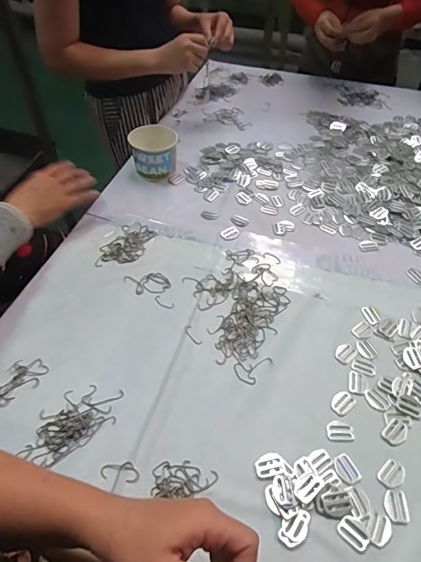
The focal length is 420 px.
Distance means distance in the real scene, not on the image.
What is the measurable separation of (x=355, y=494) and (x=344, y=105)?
0.973 m

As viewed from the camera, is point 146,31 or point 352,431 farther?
point 146,31

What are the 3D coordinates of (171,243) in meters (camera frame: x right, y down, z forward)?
(-0.065, -0.066, 0.729)

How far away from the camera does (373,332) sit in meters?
0.595

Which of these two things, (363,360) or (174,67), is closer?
(363,360)

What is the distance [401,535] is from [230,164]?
0.706 metres

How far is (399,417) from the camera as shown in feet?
1.673

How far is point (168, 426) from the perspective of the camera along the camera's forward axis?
1.680 feet

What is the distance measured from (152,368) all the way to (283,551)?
258mm

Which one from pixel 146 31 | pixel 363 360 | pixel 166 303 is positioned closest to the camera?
pixel 363 360

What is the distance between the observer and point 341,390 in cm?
53.6

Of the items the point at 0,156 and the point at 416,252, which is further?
the point at 0,156

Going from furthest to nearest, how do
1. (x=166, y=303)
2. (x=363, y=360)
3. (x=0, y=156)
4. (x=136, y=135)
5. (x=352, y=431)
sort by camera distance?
(x=0, y=156) → (x=136, y=135) → (x=166, y=303) → (x=363, y=360) → (x=352, y=431)

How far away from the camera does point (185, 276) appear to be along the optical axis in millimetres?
671

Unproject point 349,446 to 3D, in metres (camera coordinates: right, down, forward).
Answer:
(0.166, 0.195, 0.489)

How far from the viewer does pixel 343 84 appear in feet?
3.884

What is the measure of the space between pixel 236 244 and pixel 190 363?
245mm

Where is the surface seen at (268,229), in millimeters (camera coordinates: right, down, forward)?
(107, -94, 751)

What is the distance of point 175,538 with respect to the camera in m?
0.298

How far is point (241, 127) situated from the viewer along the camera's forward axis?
3.310ft

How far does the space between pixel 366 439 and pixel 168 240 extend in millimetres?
441

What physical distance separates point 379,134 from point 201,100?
0.465 m

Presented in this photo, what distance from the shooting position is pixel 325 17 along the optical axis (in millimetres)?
1119
